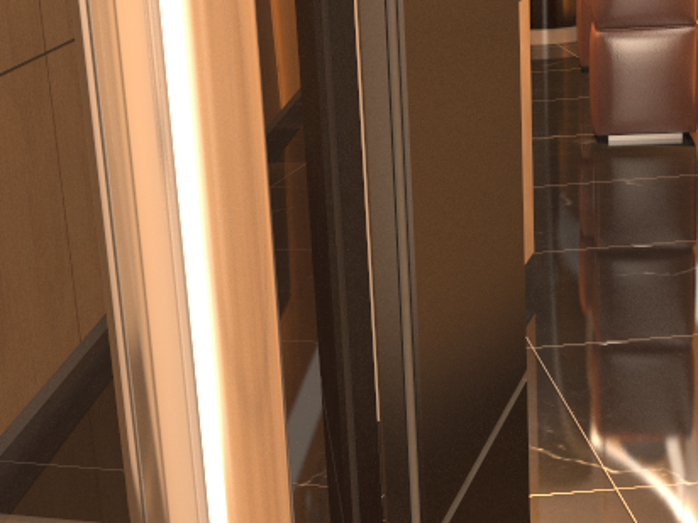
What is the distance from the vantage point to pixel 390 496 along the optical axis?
109 cm

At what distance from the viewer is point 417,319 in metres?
1.06

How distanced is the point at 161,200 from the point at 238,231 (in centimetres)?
1

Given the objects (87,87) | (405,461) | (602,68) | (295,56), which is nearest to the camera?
(87,87)

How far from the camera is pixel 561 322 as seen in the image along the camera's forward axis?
15.0 feet

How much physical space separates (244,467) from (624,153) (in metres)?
6.75

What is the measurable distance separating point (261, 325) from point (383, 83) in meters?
0.81

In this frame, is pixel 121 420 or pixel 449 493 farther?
pixel 449 493

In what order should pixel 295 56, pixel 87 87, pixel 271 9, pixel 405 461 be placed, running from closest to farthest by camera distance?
pixel 87 87 < pixel 271 9 < pixel 295 56 < pixel 405 461

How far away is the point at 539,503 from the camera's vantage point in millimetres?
3340

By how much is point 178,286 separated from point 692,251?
203 inches

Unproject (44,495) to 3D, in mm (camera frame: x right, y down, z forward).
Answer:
(-71, 54, 346)

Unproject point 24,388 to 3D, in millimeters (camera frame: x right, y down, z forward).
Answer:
(-73, 29, 335)

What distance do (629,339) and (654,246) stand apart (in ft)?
3.32

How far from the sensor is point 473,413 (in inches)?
48.9

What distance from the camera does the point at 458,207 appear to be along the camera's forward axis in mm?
1167

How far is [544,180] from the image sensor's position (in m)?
6.40

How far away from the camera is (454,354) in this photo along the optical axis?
1.17 metres

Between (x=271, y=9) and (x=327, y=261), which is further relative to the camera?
(x=327, y=261)

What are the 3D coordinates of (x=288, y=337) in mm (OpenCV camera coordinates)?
(-28, 35, 693)

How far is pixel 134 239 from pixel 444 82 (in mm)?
927

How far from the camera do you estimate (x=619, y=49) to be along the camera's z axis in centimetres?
692
